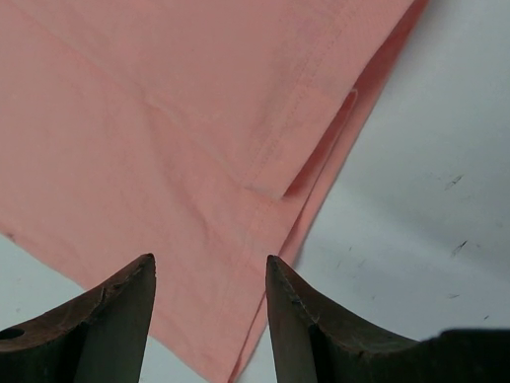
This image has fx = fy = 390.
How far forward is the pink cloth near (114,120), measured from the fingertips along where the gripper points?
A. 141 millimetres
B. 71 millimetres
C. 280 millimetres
A
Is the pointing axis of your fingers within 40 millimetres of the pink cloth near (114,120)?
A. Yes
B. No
B
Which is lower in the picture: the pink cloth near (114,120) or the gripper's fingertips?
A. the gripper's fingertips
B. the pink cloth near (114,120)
A
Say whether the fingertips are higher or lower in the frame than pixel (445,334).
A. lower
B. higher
B
